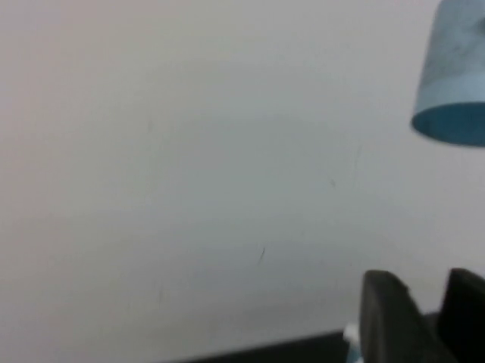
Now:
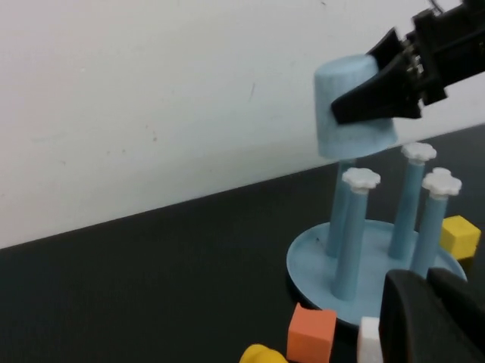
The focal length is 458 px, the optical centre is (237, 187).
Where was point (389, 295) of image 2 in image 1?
on the gripper
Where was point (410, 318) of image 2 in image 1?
on the gripper
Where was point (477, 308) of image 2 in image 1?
on the gripper
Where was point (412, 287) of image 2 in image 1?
on the gripper
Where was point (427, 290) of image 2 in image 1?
on the gripper
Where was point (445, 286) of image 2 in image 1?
on the gripper
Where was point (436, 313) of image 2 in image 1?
on the gripper
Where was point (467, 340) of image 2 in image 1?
on the gripper
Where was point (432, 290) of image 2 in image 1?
on the gripper
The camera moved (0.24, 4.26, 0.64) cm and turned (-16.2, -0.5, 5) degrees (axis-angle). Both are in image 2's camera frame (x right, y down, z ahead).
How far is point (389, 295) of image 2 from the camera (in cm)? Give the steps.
Same point in image 1: it moves with the camera, so can't triangulate
Depth by eye ≈ 11.1 cm
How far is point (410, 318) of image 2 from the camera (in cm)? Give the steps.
Same point in image 1: it moves with the camera, so can't triangulate
Depth by eye ≈ 9.1 cm
